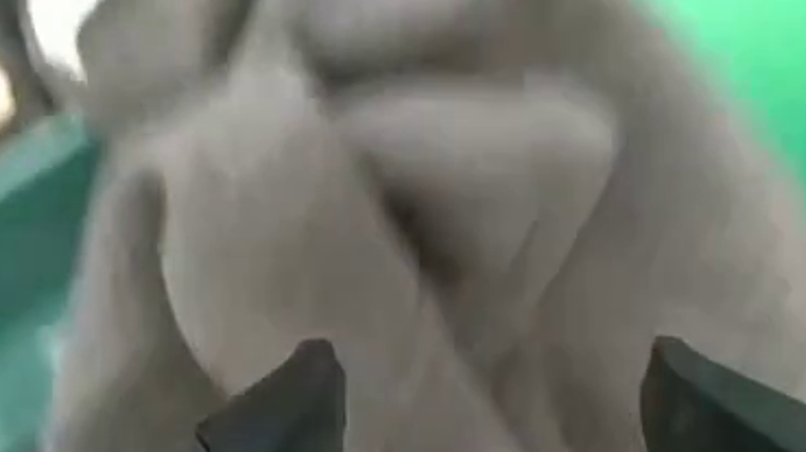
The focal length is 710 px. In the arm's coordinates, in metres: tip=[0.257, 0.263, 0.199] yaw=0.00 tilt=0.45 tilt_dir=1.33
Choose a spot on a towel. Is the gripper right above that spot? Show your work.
Towel: at (442, 226)
Spot straight below the gripper: (451, 359)
Gap right in the image ≈ -0.002 m
Gap up in the image ≈ 0.029 m
Image right, in the arm's axes = (cos(yaw), sin(yaw)) = (cos(0.00), sin(0.00)) = (1.000, 0.000)
Image up, in the arm's axes = (-sin(yaw), cos(yaw)) = (0.000, 1.000)
Move = gap right × image right + gap up × image up = -0.002 × (1.000, 0.000) + 0.029 × (0.000, 1.000) = (-0.002, 0.029) m
Target = tip + move = (0.257, 0.263) + (-0.002, 0.029) = (0.255, 0.292) m
Length of the move = √((-0.002)² + 0.029²) = 0.029 m
Lined up (within 0.02 m)? 0.029 ≥ 0.02, so no
